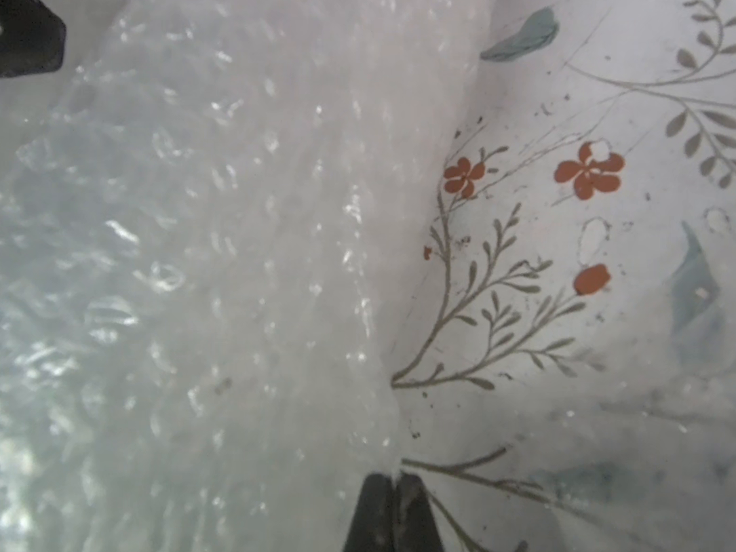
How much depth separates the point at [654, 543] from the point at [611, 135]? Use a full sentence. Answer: In this image, the point at [611, 135] is behind the point at [654, 543] by roughly 2.4 cm.
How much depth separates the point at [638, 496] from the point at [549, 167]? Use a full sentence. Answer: In this image, the point at [549, 167] is behind the point at [638, 496] by roughly 2.6 cm.
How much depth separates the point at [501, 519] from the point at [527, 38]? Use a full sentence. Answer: In this image, the point at [527, 38] is behind the point at [501, 519] by roughly 2.8 cm.
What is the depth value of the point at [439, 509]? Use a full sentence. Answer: From where the picture was taken, the point at [439, 509] is about 11.9 cm away.
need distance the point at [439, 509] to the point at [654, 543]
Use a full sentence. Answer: The segment joining the point at [439, 509] and the point at [654, 543] has a length of 4.8 cm.
